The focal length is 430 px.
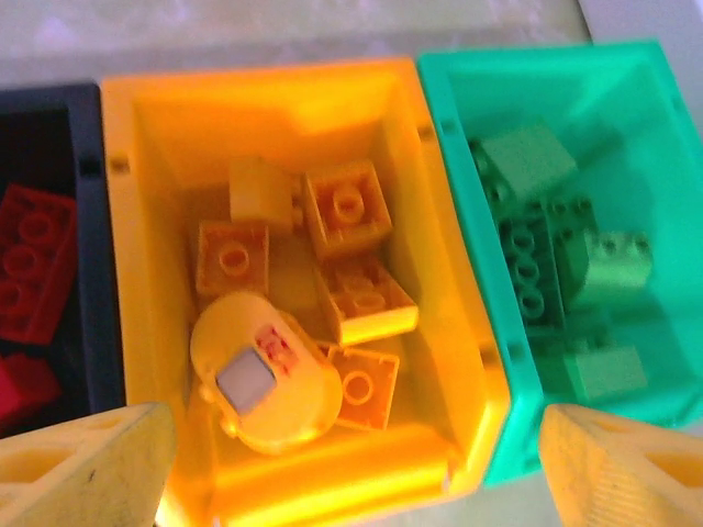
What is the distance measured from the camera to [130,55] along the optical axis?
0.791 feet

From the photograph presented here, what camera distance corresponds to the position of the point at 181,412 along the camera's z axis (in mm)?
151

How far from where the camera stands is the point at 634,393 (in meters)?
0.195

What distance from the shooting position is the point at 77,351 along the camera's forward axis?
0.199 meters

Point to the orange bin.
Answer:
(137, 142)

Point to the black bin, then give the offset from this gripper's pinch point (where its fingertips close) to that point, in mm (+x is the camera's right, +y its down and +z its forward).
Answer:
(60, 105), offset (-102, -85, 54)

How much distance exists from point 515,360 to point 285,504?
0.100 m

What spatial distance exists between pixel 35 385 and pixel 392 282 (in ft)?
0.512

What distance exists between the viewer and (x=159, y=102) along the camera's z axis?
156 millimetres

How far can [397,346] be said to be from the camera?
0.220 m

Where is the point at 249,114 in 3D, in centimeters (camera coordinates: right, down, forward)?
(-4.1, -6.0, 17.4)

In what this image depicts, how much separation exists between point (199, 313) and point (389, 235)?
97 millimetres

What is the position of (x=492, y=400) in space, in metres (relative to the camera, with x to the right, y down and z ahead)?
(0.048, 0.047, 0.147)

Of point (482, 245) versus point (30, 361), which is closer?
point (482, 245)

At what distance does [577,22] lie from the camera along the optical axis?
297 millimetres

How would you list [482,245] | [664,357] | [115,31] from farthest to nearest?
[115,31]
[664,357]
[482,245]

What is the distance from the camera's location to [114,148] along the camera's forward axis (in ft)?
0.484

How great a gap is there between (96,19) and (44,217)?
0.131 m

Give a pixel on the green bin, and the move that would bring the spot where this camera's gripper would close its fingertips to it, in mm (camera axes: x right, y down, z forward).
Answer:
(626, 78), offset (132, -119, 111)
